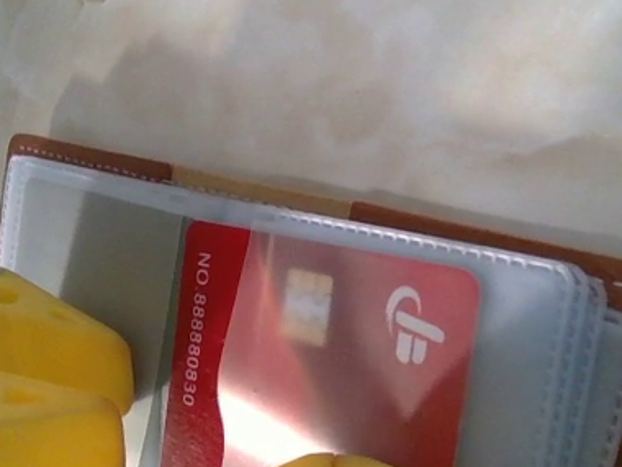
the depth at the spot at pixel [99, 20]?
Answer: Somewhere near 5.9 inches.
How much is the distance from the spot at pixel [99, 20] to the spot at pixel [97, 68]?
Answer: About 0.4 inches.
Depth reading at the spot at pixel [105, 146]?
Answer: 5.8 inches, roughly.
